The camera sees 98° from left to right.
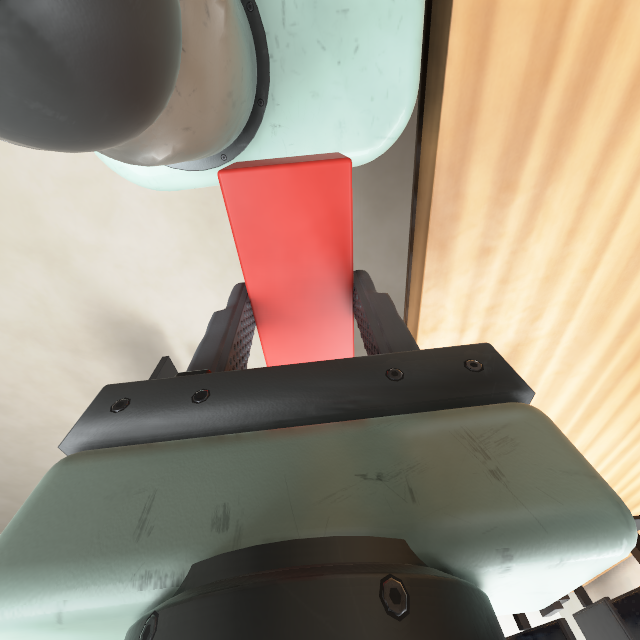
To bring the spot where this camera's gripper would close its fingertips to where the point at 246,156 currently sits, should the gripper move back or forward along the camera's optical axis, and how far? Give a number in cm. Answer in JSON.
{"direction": "forward", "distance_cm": 11.2}

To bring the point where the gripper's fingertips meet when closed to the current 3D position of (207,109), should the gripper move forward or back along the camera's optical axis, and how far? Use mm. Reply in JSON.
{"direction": "forward", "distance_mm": 34}

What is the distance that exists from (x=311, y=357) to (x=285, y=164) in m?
0.10

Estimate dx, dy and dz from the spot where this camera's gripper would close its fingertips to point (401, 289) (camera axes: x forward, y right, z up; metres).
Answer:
(1.096, 0.381, 0.122)

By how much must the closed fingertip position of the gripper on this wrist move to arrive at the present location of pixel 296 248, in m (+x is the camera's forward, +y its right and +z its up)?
(-0.033, -0.001, 0.017)

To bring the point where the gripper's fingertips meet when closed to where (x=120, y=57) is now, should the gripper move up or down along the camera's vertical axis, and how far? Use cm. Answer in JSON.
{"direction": "up", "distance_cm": 7.5}

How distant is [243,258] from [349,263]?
5.1cm

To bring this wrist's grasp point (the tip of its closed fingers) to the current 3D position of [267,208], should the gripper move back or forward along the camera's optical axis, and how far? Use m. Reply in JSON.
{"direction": "back", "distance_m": 0.044}

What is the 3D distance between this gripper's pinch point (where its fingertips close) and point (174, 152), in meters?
0.15

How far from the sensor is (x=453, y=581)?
39 mm

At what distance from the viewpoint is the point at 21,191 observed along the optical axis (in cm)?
94.5

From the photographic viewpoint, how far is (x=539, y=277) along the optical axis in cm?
41.0

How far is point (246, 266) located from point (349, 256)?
50 millimetres

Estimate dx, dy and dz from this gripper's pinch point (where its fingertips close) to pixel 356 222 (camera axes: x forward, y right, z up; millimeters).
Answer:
(914, 152, 363)

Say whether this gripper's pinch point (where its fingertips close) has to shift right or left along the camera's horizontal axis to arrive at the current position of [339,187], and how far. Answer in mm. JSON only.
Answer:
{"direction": "right", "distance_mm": 18}

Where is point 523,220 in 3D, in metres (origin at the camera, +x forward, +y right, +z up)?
(0.360, 0.265, 0.130)

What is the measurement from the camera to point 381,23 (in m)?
0.23

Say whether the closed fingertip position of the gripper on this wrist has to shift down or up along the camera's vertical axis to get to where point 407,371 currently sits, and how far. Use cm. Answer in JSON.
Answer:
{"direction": "down", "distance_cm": 3.0}

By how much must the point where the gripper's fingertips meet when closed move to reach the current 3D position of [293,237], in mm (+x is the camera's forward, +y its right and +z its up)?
(-36, -2, 21)

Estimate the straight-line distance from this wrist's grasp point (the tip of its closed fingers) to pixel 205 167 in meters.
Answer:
0.20
